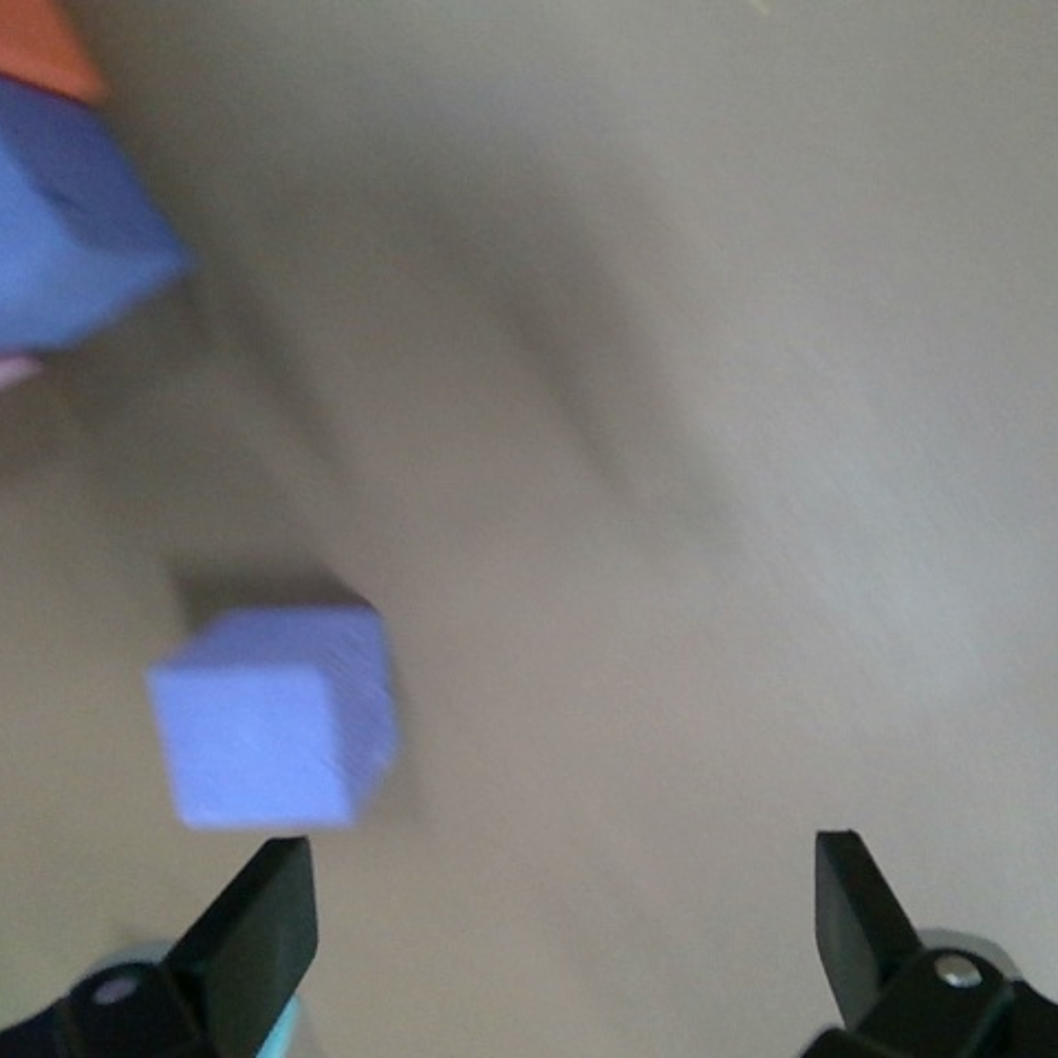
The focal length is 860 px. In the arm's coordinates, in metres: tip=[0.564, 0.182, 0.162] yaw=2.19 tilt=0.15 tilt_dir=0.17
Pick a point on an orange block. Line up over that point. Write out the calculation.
Orange block: at (16, 38)
Where the gripper would land: (617, 581)
Gap right in the picture ≈ -0.182 m
Gap up in the picture ≈ 0.185 m
Picture right, in the arm's axes = (cos(yaw), sin(yaw)) = (cos(2.19), sin(2.19)) = (-0.580, 0.814)
Picture up, in the arm's axes = (-sin(yaw), cos(yaw)) = (-0.814, -0.580)
Move = gap right × picture right + gap up × picture up = -0.182 × (-0.580, 0.814) + 0.185 × (-0.814, -0.580) = (-0.045, -0.255) m
Target = tip + move = (0.564, 0.182) + (-0.045, -0.255) = (0.519, -0.073) m
Distance to move = √((-0.045)² + (-0.255)²) = 0.259 m
Already lined up (within 0.02 m)? 0.259 ≥ 0.02, so no
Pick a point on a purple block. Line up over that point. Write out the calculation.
Purple block: at (276, 726)
Where the gripper would land: (617, 581)
Gap right in the picture ≈ -0.110 m
Gap up in the picture ≈ -0.032 m
Picture right, in the arm's axes = (cos(yaw), sin(yaw)) = (cos(2.19), sin(2.19)) = (-0.580, 0.814)
Picture up, in the arm's axes = (-sin(yaw), cos(yaw)) = (-0.814, -0.580)
Move = gap right × picture right + gap up × picture up = -0.110 × (-0.580, 0.814) + (-0.032) × (-0.814, -0.580) = (0.090, -0.071) m
Target = tip + move = (0.564, 0.182) + (0.090, -0.071) = (0.654, 0.111) m
Distance to move = √(0.090² + (-0.071)²) = 0.115 m
Already lined up (within 0.02 m)? 0.115 ≥ 0.02, so no
